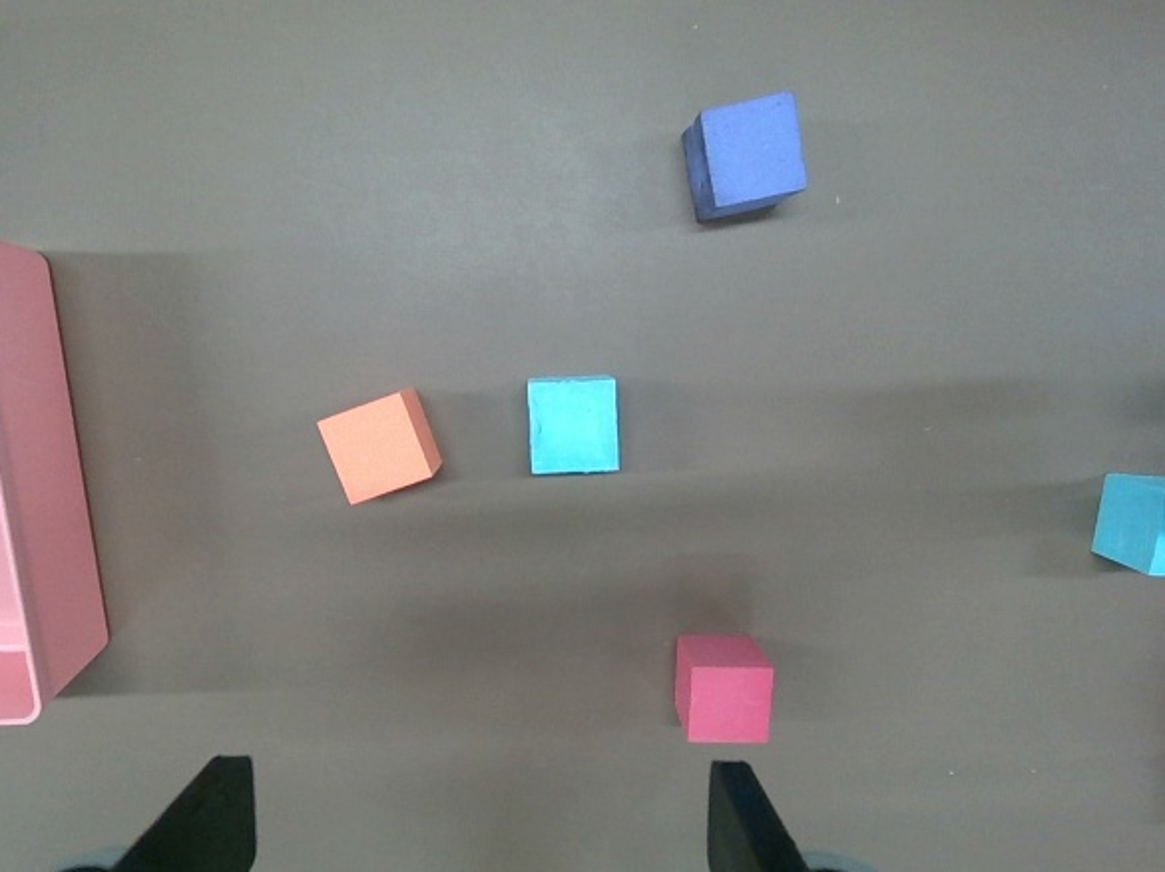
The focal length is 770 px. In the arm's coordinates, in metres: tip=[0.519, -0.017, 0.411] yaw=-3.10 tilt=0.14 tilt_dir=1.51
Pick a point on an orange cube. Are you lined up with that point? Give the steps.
Orange cube: pixel (379, 442)
Going straight down, the gripper lands at: (527, 443)
Gap right in the image ≈ -0.097 m
Gap up in the image ≈ 0.012 m
Image right, in the arm's axes = (cos(yaw), sin(yaw)) = (cos(-3.10), sin(-3.10)) = (-0.999, -0.042)
Image up, in the arm's axes = (-sin(yaw), cos(yaw)) = (0.042, -0.999)
Move = gap right * image right + gap up * image up = -0.097 * (-0.999, -0.042) + 0.012 * (0.042, -0.999) = (0.097, -0.008) m
New position = tip + move = (0.519, -0.017) + (0.097, -0.008) = (0.616, -0.025) m
Distance to move = sqrt(0.097^2 + (-0.008)^2) = 0.097 m
Lined up (within 0.02 m)? 0.097 >= 0.02, so no
